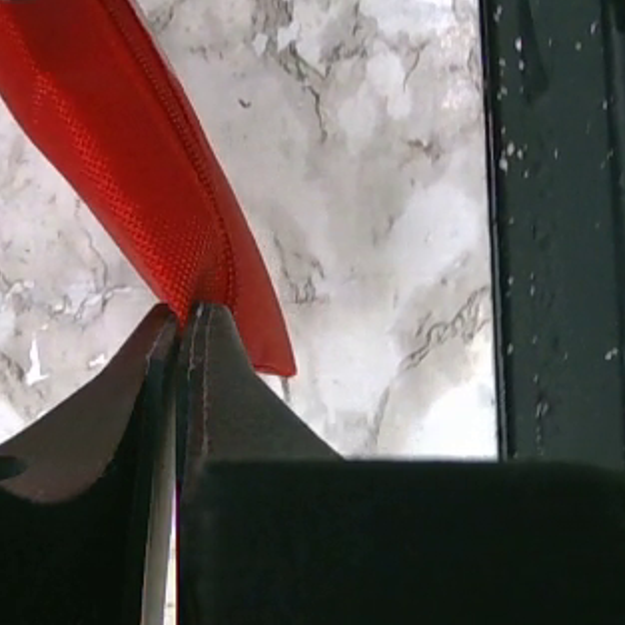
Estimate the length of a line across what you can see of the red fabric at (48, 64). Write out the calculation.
Real size ≈ 3.4 cm
Edge pixels: (1, 93), (136, 12)
Size in the image = √((136 - 1)² + (93 - 12)²) = 157 px
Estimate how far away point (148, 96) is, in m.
0.158
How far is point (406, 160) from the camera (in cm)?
29.6
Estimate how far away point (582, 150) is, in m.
0.290
